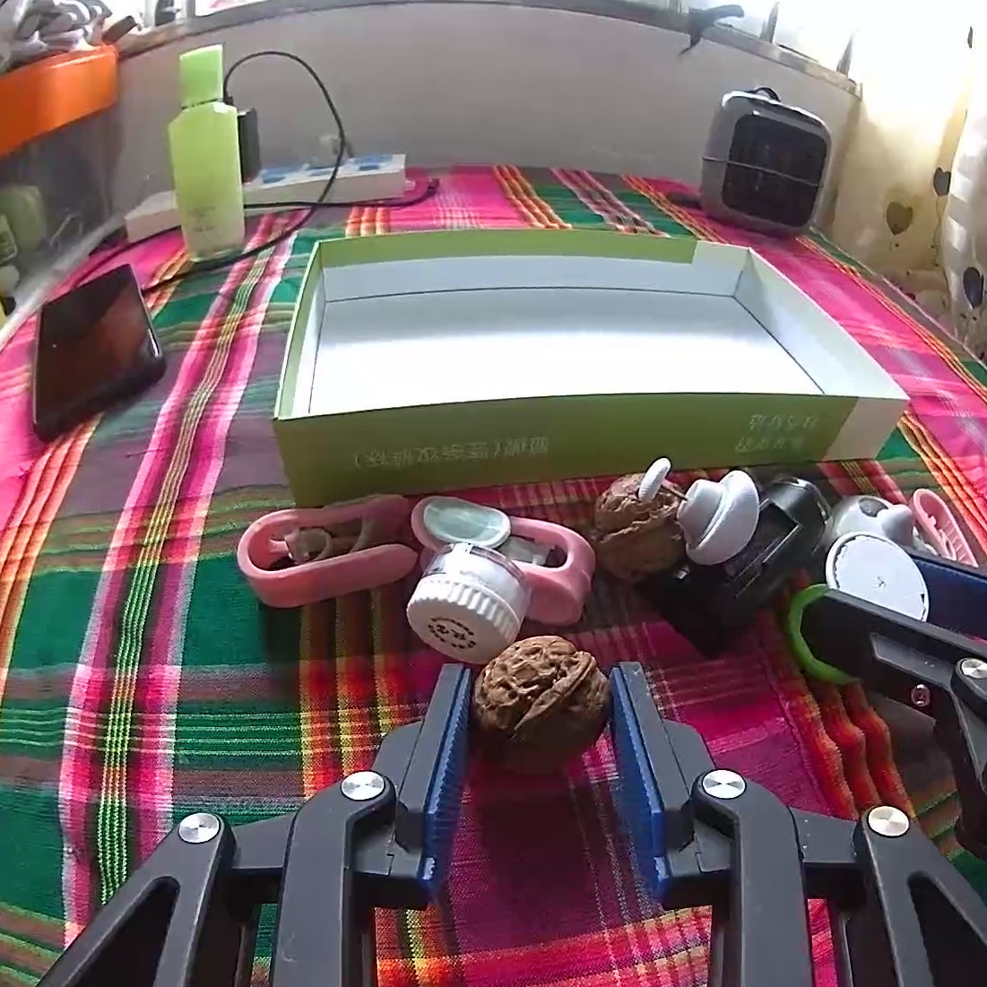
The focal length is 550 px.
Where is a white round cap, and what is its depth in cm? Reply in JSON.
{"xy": [463, 598], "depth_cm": 12.1}
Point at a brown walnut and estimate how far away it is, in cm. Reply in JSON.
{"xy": [540, 709], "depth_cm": 10.5}
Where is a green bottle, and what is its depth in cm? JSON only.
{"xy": [207, 154], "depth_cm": 23.9}
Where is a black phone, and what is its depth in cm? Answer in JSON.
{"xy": [91, 347], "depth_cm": 20.2}
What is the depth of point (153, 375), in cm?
20.1
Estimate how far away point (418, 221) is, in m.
0.34
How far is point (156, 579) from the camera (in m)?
0.14
